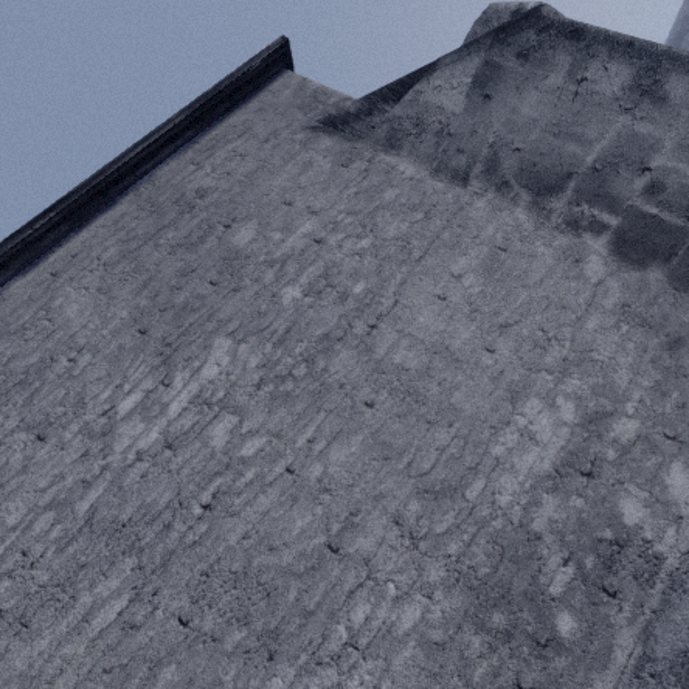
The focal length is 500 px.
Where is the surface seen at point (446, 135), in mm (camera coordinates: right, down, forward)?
(872, -1802, 4135)

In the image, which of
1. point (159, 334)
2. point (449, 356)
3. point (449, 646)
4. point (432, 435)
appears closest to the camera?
point (449, 646)

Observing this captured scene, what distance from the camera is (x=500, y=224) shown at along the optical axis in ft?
12.9

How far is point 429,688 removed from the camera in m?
2.64

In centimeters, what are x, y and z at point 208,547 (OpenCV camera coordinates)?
(-81, 119, 305)

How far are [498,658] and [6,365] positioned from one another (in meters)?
3.83

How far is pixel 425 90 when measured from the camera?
413cm

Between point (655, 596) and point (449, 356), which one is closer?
point (655, 596)

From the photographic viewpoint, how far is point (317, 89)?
4.98m

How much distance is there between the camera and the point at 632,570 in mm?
2782

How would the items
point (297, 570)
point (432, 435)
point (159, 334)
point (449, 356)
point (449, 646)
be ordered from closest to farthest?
point (449, 646)
point (297, 570)
point (432, 435)
point (449, 356)
point (159, 334)

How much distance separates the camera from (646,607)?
2704 mm

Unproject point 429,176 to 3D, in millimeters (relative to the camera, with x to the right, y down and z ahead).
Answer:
(739, -1486, 4242)

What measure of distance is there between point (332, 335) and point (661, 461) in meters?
2.16

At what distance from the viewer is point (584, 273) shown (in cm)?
364

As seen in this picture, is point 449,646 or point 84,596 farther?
point 84,596

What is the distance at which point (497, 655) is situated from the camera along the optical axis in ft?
8.78

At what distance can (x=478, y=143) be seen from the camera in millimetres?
4029

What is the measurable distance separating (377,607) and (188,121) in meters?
4.42

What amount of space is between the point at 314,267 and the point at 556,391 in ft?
6.42

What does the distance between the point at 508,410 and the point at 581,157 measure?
2.02 metres

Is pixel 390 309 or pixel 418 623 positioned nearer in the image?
pixel 418 623

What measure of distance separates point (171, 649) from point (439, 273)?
2.91 metres
